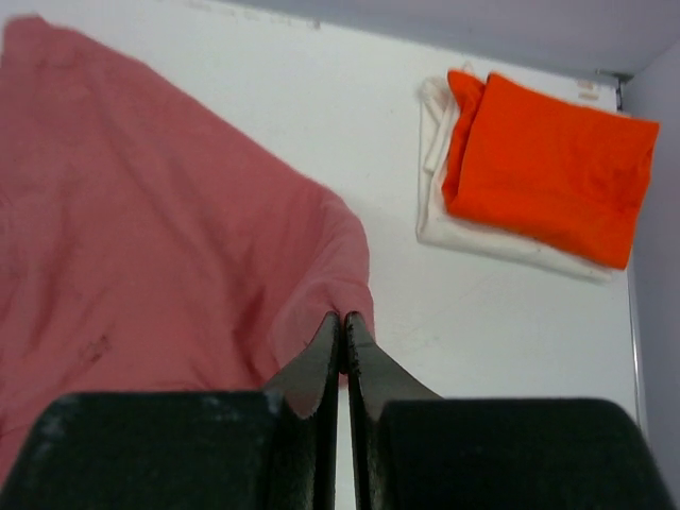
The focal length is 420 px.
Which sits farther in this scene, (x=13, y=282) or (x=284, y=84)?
(x=284, y=84)

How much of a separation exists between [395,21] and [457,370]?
47.3cm

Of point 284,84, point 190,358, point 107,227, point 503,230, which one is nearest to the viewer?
point 190,358

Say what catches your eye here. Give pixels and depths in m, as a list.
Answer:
- bright orange t-shirt (547, 181): 0.489 m
- white t-shirt (457, 228): 0.482 m

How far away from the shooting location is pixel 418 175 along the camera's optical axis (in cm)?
52.4

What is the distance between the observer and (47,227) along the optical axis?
0.421 m

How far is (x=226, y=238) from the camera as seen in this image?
0.443 metres

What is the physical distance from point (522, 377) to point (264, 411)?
50.3 centimetres

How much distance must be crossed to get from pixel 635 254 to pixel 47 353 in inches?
28.04

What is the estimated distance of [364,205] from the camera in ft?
1.652

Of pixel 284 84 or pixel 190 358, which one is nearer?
pixel 190 358

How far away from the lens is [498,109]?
1.634 ft

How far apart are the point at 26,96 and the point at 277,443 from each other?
0.603 meters

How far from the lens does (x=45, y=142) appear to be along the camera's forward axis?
1.509 ft

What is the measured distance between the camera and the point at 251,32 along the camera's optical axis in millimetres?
544

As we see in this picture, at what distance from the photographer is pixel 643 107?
1.992ft

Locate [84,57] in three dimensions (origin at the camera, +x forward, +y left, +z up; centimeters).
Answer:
(48.5, 31.0, 23.9)

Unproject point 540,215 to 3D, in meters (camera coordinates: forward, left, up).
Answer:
(0.467, -0.215, 0.052)
